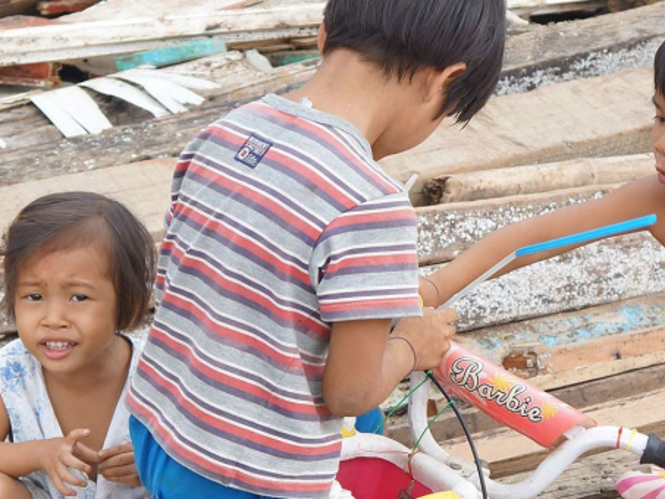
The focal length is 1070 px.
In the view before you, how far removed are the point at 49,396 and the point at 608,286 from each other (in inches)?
69.8

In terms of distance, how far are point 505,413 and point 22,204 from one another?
68.8 inches

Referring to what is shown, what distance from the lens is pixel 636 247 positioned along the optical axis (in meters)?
3.42

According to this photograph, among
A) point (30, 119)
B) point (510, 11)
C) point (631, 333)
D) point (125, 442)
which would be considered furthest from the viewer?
point (510, 11)

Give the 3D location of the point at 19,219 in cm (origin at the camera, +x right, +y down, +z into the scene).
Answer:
(-69, -7, 237)

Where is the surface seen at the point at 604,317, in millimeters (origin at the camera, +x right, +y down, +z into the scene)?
(848, 213, 3342)

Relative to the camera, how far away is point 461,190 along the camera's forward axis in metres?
3.43

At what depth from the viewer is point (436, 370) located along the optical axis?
2174 millimetres

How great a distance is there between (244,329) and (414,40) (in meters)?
0.55

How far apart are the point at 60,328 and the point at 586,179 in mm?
2002

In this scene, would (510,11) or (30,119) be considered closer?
(30,119)

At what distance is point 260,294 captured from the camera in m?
1.75

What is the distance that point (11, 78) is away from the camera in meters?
4.49

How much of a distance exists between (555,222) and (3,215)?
1653mm

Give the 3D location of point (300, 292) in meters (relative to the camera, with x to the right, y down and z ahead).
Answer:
(-0.05, 0.07, 1.72)

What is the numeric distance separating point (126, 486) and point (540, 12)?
3736mm

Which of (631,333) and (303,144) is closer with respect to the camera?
(303,144)

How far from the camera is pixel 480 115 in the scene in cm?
398

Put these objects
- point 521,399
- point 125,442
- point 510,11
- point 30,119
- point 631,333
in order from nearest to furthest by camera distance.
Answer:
point 521,399, point 125,442, point 631,333, point 30,119, point 510,11

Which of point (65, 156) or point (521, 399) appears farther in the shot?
point (65, 156)

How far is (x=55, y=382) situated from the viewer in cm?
247

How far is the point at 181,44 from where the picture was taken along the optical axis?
4639mm

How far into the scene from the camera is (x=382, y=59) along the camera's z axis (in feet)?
5.78
